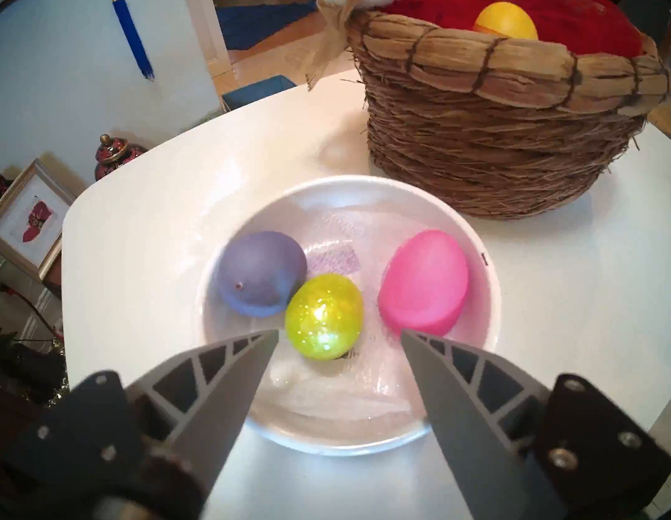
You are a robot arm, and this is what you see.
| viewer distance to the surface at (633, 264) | 18.1 cm |
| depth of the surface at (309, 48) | 245.5 cm |
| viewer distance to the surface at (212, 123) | 32.6 cm |
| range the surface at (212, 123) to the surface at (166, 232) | 16.0 cm |
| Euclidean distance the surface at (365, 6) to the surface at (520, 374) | 19.4 cm |
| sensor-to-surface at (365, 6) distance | 15.2 cm |
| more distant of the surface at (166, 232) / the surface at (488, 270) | the surface at (166, 232) |
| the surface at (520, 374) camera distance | 7.6 cm |
